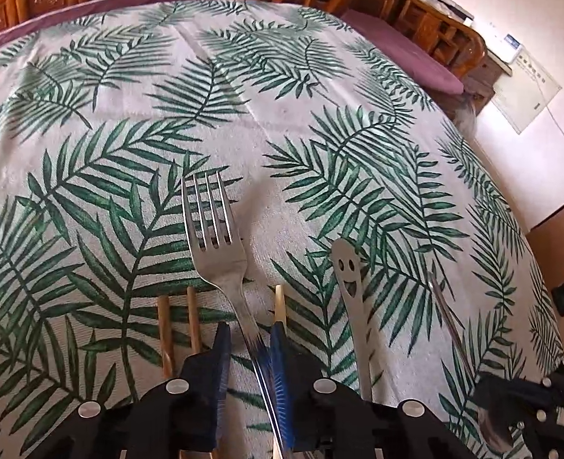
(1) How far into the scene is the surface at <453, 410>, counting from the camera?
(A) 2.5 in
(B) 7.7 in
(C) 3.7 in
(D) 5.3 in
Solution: D
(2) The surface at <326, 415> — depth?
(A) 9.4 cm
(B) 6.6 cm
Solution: B
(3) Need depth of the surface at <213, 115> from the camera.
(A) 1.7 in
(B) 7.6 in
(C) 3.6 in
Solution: B
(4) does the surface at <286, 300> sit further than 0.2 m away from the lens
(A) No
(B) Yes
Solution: A
